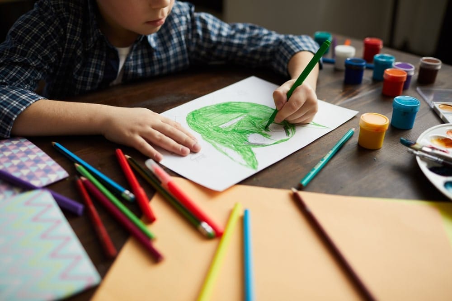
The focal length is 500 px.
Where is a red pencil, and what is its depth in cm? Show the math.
Position in the image: (122, 219)
Edges: (81, 178), (162, 259)
Size in pixels = sqrt((162 - 81)^2 + (259 - 178)^2) = 115 px
Actual size ≈ 13.8 cm
Depth = focal length * actual size / size in pixels = 500 * 13.8 / 115 = 60.0 cm
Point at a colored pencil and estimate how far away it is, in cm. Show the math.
Position in the image: (171, 199)
Edges: (125, 155), (214, 237)
Size in pixels = sqrt((214 - 125)^2 + (237 - 155)^2) = 121 px
Actual size ≈ 15.2 cm
Depth = focal length * actual size / size in pixels = 500 * 15.2 / 121 = 62.8 cm
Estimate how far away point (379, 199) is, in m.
0.647
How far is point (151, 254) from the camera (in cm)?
57.4
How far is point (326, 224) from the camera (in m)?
0.610
